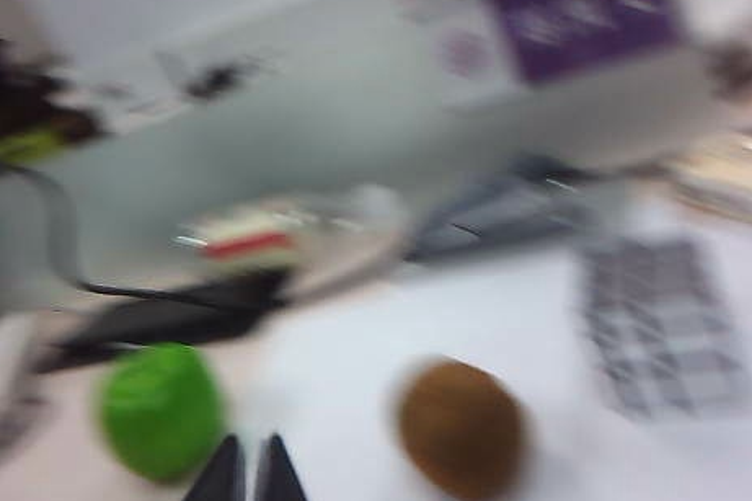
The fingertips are 21.9 centimetres off the table.
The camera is 27.5 centimetres above the table.
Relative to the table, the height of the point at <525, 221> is 1.6 centimetres.
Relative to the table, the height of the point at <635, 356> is 3.8 centimetres.
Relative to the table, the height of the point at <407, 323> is 0.0 centimetres.
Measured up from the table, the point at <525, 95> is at 8.3 centimetres.
